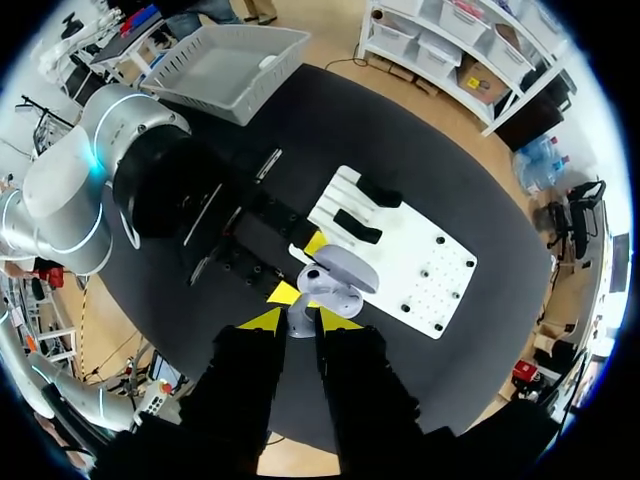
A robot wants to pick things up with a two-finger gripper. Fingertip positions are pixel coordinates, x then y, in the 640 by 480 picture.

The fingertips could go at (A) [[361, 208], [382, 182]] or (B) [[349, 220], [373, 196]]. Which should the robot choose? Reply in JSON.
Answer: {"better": "A", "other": "finger_hits_object"}

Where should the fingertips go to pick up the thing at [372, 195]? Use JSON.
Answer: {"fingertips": [[368, 209], [380, 184]]}

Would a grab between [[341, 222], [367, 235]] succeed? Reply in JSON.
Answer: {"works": false, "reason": "too_narrow"}

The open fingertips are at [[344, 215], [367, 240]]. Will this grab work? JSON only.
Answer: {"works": false, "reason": "too_narrow"}

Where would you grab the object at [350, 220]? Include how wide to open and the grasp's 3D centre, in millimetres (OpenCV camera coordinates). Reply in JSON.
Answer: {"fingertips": [[346, 241], [362, 216]], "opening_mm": 42, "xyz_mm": [65, -7, 291]}

